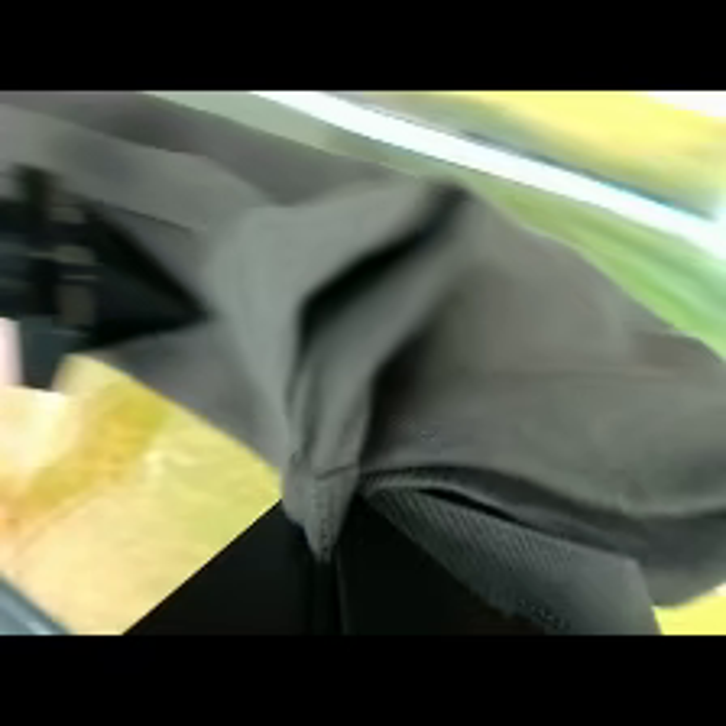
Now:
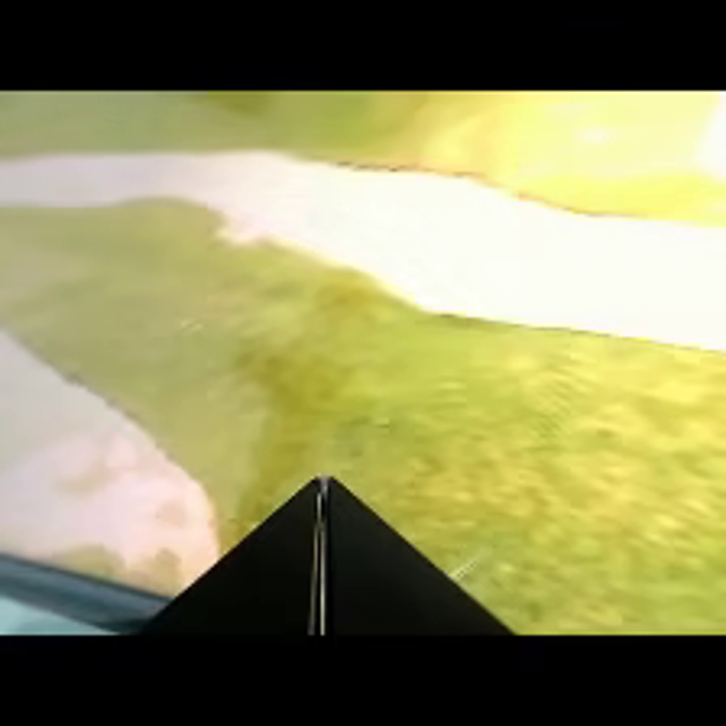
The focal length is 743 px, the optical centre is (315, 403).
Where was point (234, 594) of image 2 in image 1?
on the gripper
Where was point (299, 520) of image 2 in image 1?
on the gripper
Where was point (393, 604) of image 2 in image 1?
on the gripper
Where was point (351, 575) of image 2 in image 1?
on the gripper
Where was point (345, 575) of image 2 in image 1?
on the gripper
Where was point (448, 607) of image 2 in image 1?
on the gripper
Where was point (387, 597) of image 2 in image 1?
on the gripper
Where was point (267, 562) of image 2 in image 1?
on the gripper
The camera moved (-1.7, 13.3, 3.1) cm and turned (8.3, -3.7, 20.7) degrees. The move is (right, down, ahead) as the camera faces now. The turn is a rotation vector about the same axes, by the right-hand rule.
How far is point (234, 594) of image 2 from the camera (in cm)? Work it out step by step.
In image 1: it moves with the camera, so can't triangulate
Depth by eye ~ 10.8 cm
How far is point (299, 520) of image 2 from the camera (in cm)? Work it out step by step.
In image 1: it moves with the camera, so can't triangulate
Depth by eye ~ 14.1 cm
